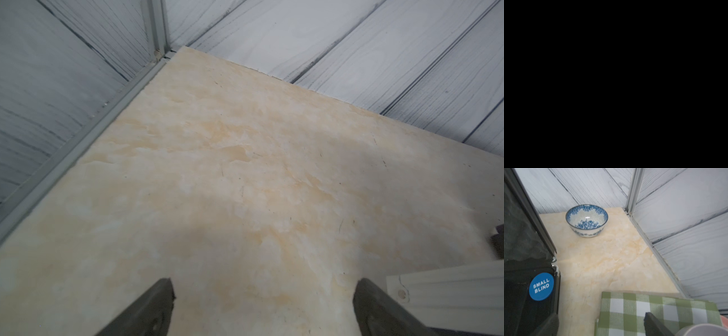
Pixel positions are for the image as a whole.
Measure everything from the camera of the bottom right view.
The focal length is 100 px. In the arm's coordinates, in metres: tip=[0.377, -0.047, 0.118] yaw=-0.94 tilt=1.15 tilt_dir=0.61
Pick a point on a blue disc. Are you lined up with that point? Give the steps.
Blue disc: pixel (541, 286)
Spot straight below the gripper: (600, 327)
Error right in the picture ≈ -0.108 m
Error up in the picture ≈ 0.057 m
Picture right, in the arm's axes = (cos(yaw), sin(yaw)) = (cos(-0.94), sin(-0.94)) = (0.590, -0.808)
Picture up, in the arm's axes = (-sin(yaw), cos(yaw)) = (0.808, 0.590)
Move = error right × picture right + error up × picture up = -0.108 × (0.590, -0.808) + 0.057 × (0.808, 0.590) = (-0.018, 0.121) m
Goal = tip + move = (0.377, -0.047) + (-0.018, 0.121) = (0.359, 0.074) m
Distance to move = √((-0.018)² + 0.121²) = 0.122 m
Lined up (within 0.02 m)? 0.122 ≥ 0.02, so no
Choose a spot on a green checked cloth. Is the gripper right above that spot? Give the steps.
Green checked cloth: pixel (646, 306)
Spot straight below the gripper: (600, 327)
Error right in the picture ≈ 0.085 m
Error up in the picture ≈ 0.033 m
Picture right, in the arm's axes = (cos(yaw), sin(yaw)) = (cos(-0.94), sin(-0.94)) = (0.590, -0.808)
Picture up, in the arm's axes = (-sin(yaw), cos(yaw)) = (0.808, 0.590)
Move = error right × picture right + error up × picture up = 0.085 × (0.590, -0.808) + 0.033 × (0.808, 0.590) = (0.077, -0.049) m
Goal = tip + move = (0.377, -0.047) + (0.077, -0.049) = (0.454, -0.096) m
Distance to move = √(0.077² + (-0.049)²) = 0.091 m
Lined up (within 0.02 m)? 0.091 ≥ 0.02, so no
